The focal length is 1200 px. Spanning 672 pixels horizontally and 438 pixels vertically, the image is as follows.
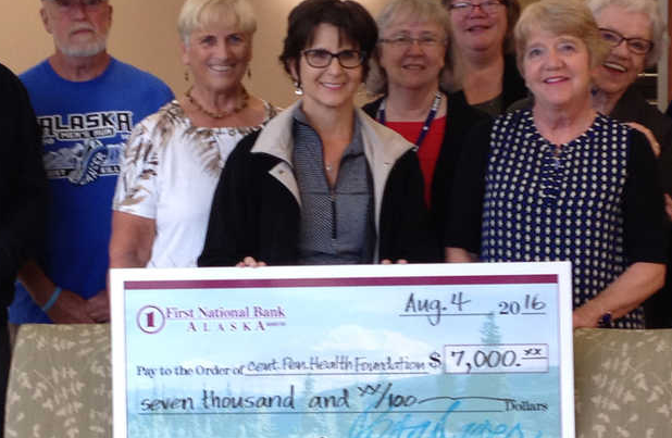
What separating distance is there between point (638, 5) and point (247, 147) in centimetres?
104

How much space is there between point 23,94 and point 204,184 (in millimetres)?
576

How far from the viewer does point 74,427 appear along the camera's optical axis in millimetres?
2318

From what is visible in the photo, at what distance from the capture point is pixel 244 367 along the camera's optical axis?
2198mm

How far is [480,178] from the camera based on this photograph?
2520mm

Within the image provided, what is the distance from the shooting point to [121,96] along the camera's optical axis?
10.4 feet

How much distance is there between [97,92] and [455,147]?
987 mm

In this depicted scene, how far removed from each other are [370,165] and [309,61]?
0.25 m

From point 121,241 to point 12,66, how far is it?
5.09 metres

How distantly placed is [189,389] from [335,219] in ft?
1.61

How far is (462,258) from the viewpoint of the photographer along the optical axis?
2524 mm

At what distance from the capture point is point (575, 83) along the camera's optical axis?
7.91 feet

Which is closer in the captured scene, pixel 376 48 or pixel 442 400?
pixel 442 400

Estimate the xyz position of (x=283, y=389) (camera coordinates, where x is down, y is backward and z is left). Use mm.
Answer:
(312, -2195, 96)

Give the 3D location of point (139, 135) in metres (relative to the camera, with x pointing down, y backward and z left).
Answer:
(-0.20, -2.82, 0.46)

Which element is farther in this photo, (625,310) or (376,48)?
(376,48)

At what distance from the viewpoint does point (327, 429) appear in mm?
2192

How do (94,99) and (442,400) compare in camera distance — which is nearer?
(442,400)

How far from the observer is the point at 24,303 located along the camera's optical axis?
3.18 meters

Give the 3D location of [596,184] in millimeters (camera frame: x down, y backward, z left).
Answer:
(-70, -2403, -524)

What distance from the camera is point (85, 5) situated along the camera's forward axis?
319cm
